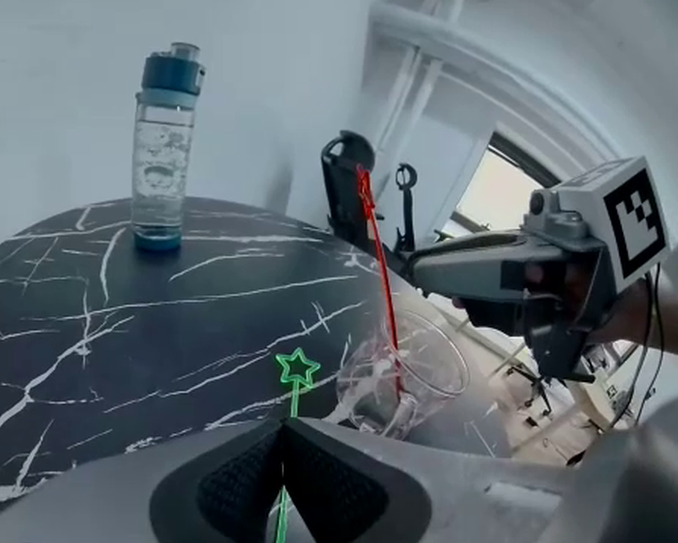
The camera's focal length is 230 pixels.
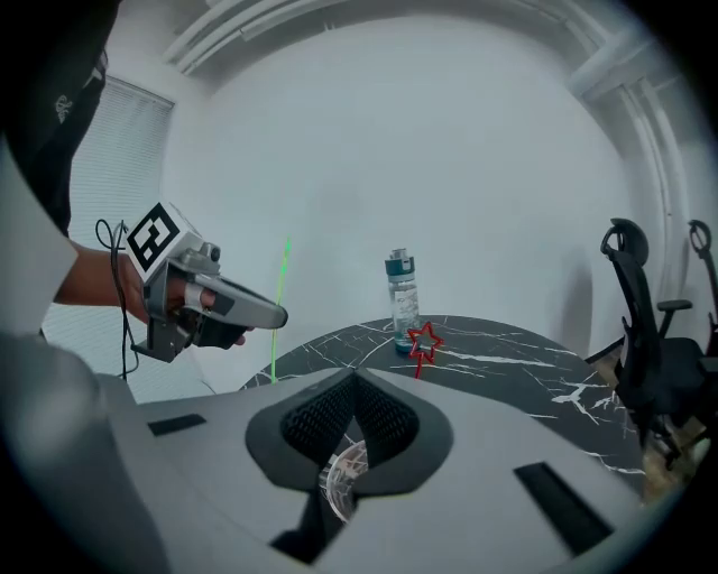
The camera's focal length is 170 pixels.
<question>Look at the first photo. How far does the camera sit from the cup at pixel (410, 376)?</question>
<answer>about 15 centimetres</answer>
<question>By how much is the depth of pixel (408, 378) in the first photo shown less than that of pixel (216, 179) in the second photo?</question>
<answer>60 centimetres</answer>
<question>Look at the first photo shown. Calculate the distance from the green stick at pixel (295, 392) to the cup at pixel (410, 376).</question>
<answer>about 10 centimetres</answer>
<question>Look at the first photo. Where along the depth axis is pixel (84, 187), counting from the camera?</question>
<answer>about 30 centimetres</answer>
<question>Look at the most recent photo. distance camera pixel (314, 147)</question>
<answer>about 66 centimetres</answer>
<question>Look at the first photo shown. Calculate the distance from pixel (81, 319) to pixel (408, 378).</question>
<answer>about 29 centimetres</answer>
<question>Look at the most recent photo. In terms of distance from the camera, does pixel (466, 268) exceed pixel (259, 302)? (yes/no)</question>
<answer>yes</answer>
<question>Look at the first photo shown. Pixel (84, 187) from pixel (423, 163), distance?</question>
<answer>about 222 centimetres</answer>
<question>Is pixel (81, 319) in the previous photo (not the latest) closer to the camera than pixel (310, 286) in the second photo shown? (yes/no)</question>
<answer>yes</answer>
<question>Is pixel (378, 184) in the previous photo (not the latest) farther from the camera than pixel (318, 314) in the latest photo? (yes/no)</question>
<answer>yes</answer>
